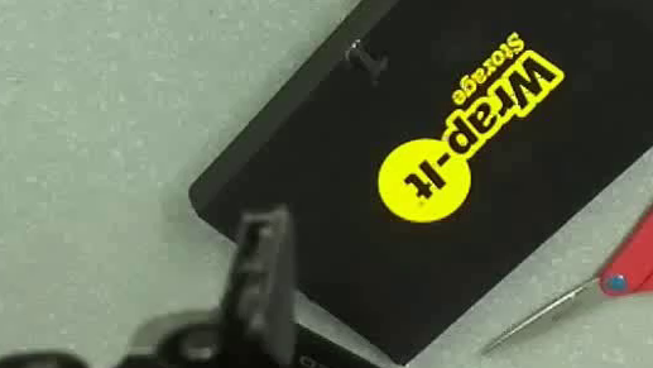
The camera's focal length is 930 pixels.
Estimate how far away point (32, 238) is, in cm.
61.7
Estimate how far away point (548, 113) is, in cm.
49.8
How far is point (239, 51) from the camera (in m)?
0.557
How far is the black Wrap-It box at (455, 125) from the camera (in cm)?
52.7
